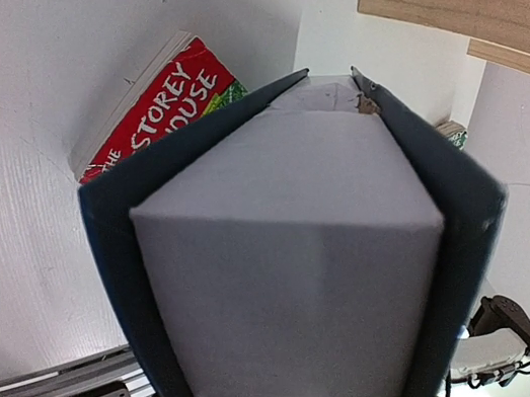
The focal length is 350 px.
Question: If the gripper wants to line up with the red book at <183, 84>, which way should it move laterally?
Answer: left

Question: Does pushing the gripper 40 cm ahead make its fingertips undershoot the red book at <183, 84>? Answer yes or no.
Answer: no

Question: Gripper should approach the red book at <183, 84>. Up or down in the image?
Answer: up

